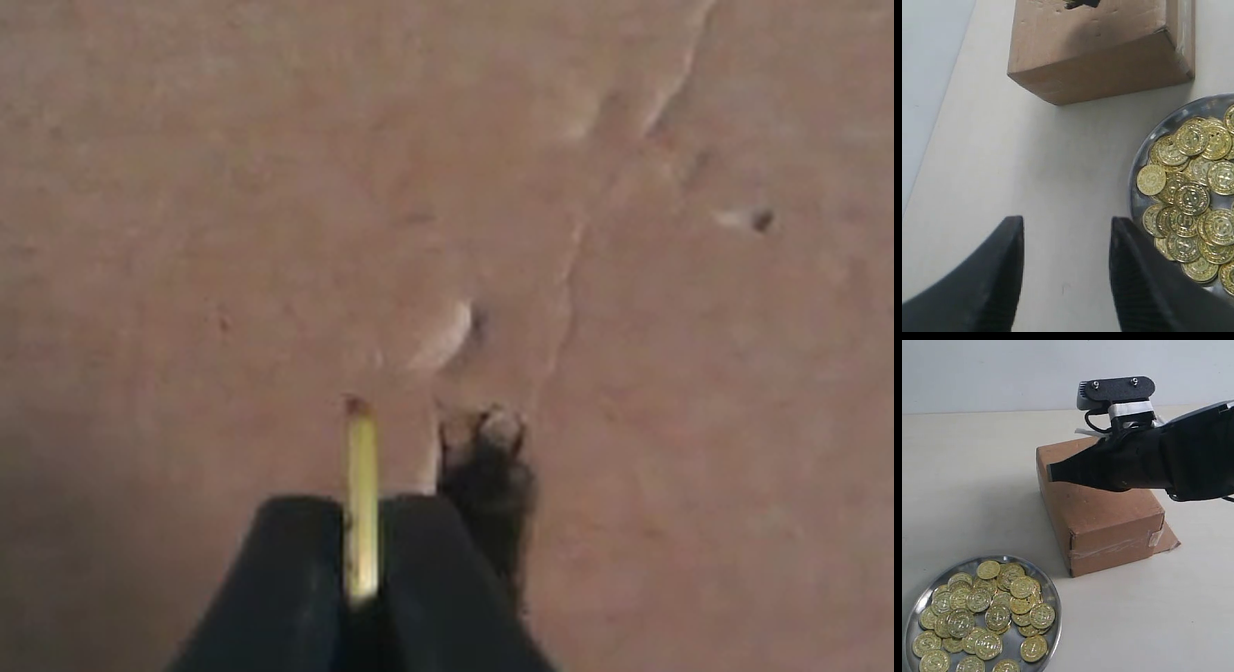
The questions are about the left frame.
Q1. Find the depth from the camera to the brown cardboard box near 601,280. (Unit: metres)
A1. 0.165

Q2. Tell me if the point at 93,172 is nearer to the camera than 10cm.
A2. No

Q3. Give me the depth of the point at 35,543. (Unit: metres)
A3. 0.158

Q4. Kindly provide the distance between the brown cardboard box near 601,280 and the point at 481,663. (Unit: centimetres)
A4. 7.8

